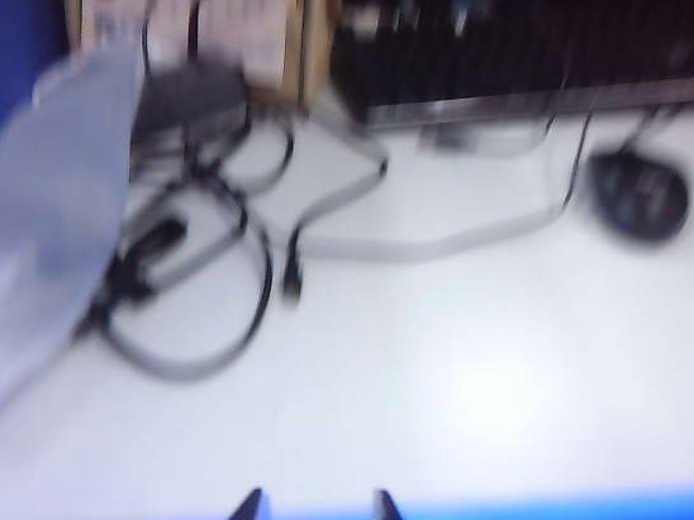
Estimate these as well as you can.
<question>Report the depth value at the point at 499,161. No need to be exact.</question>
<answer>44 cm</answer>
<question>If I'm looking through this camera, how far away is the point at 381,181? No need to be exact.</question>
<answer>41 cm</answer>
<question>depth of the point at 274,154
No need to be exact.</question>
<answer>43 cm</answer>
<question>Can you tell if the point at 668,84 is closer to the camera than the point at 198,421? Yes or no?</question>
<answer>No</answer>
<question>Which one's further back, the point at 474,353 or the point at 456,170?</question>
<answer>The point at 456,170</answer>
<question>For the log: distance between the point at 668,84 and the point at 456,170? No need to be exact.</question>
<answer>22 cm</answer>
